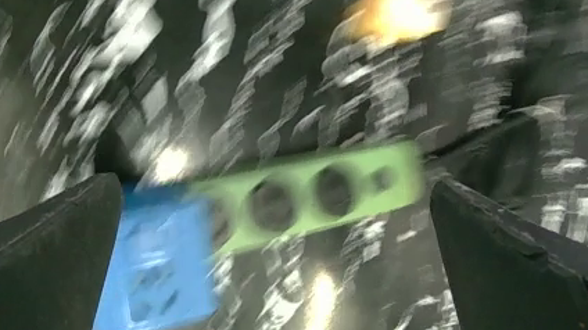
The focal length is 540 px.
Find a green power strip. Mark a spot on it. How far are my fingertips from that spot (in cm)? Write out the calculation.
Where the fingertips would meet: at (276, 190), depth ≈ 14.9 cm
Green power strip: at (296, 197), depth ≈ 34.3 cm
Forward = object depth - fingertip depth = 34.3 - 14.9 = 19.4 cm
Right of the fingertips ≈ 1.0 cm
Down from the fingertips ≈ 3.0 cm
Distance = √(forward² + right² + down²) = √(19.4² + 1.0² + 3.0²) = 19.7 cm
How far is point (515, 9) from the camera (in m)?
0.453
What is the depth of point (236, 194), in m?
0.327
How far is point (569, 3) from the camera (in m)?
0.478
